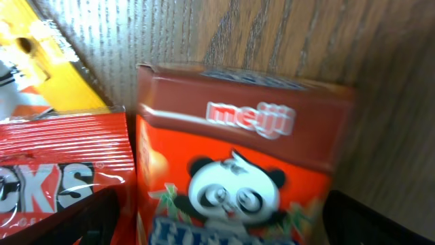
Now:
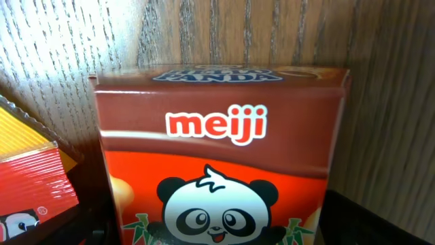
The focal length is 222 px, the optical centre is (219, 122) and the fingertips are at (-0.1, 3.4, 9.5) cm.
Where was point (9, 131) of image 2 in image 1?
[78, 92]
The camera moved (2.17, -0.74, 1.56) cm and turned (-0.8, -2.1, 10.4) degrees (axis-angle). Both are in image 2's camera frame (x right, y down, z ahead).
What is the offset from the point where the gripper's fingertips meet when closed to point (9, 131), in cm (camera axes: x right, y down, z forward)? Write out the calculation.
In image 1: (78, 92)
Lens distortion: small
Without the rotation = (78, 92) rotated by (0.8, 2.1, -10.4) degrees = (86, 114)
Disparity in x = 86 − 9 = 77 px
Pixels from centre = 86 − 219 = -133 px
Depth = (focal length × move right − pixels from centre × move ahead) / disparity = (222 × 2.17 − (-133) × 1.56) / 77 = (481.74 − (-207.48)) / 77 = 689.22 / 77 = 9.0 cm
Right of the camera = (x − centre x) × depth / focal length = (9 − 219) × 9.0 / 222 = -8.5 cm
Down from the camera = (y − centre y) × depth / focal length = (131 − 122) × 9.0 / 222 = 0.4 cm
From the fingertips = (right, down, depth) − fingertips = (-8.5, 0.4, 9.0) − (-0.1, 3.4, 9.5) = (-8.4, -3.0, -0.5) cm
Between the fingers? no
